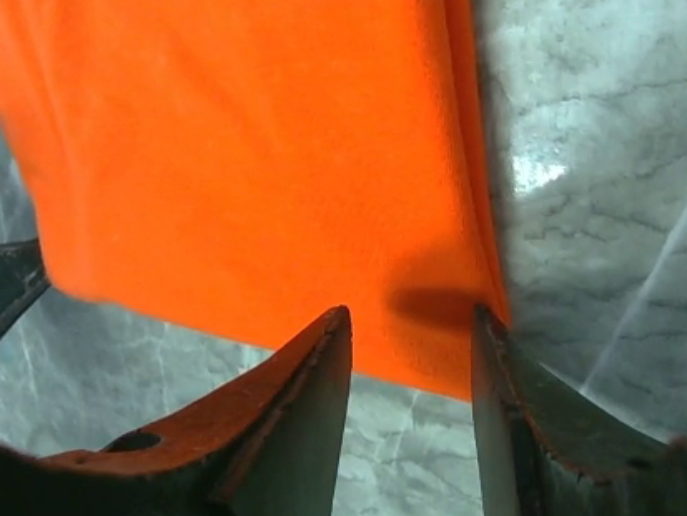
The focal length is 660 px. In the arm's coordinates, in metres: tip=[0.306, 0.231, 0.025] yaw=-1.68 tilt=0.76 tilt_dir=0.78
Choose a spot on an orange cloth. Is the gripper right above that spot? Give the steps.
Orange cloth: at (217, 40)
Spot straight below the gripper: (428, 312)
Gap right in the picture ≈ -0.057 m
Gap up in the picture ≈ 0.058 m
Picture right, in the arm's axes = (cos(yaw), sin(yaw)) = (cos(-1.68), sin(-1.68)) = (-0.109, -0.994)
Picture up, in the arm's axes = (-sin(yaw), cos(yaw)) = (0.994, -0.109)
Move = gap right × picture right + gap up × picture up = -0.057 × (-0.109, -0.994) + 0.058 × (0.994, -0.109) = (0.064, 0.050) m
Target = tip + move = (0.306, 0.231) + (0.064, 0.050) = (0.370, 0.281) m
Distance to move = √(0.064² + 0.050²) = 0.081 m
Lined up (within 0.02 m)? 0.081 ≥ 0.02, so no
